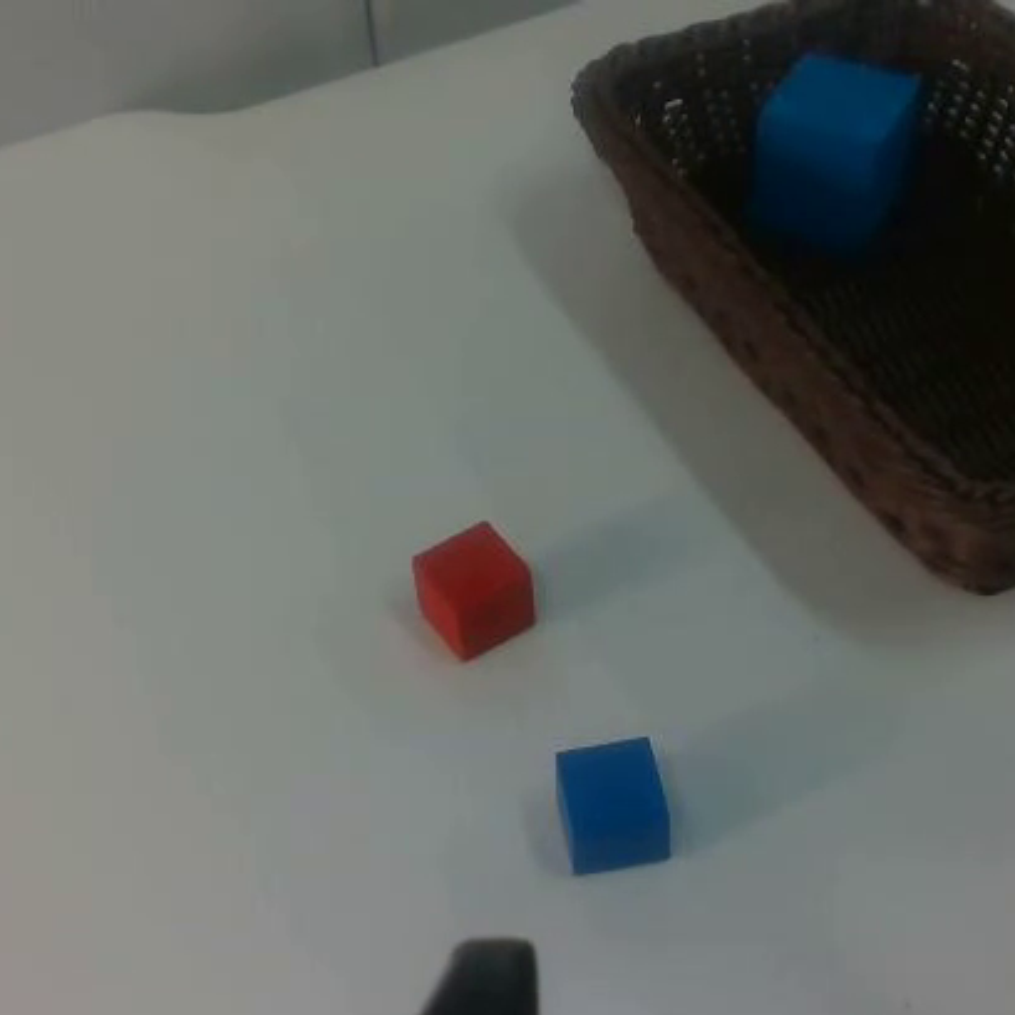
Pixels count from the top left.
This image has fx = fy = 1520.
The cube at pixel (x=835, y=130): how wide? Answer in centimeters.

5.9 cm

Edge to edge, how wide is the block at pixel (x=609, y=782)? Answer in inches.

1.1 in

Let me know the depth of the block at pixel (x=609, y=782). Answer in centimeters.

43.6 cm

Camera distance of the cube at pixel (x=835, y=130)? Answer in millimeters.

576 mm

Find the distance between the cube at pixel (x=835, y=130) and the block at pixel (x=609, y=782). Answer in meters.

0.284 m

